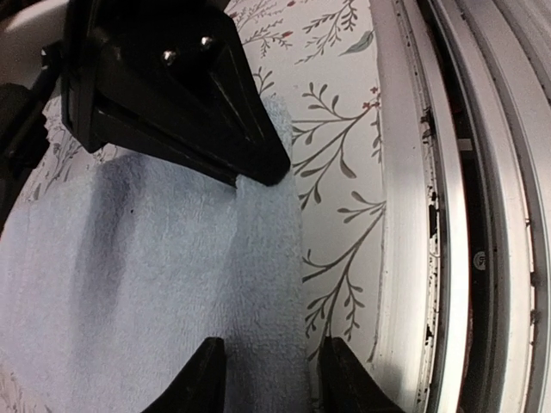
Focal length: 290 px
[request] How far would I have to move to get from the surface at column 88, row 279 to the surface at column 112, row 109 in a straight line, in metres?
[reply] 0.116 metres
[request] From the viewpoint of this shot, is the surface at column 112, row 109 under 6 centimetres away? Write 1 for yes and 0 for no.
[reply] 0
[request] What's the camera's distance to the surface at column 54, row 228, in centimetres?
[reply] 19.3 centimetres
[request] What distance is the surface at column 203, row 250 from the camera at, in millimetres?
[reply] 134 millimetres
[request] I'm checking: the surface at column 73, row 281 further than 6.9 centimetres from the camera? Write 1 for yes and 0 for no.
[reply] 1
